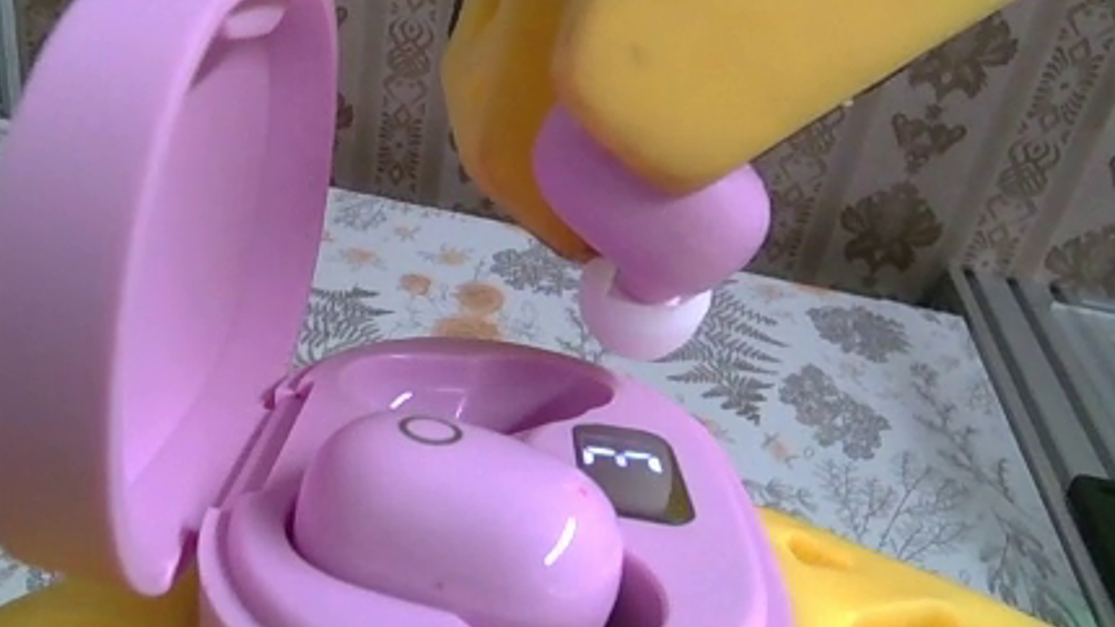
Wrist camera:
Want the pink oval plastic charging case at 143,423 closer to the image centre? Push it from which side, right or left?
Left.
If the pink oval plastic charging case at 143,423 were pushed to the left in the image, would it end up nearer the photo's centre?
No.
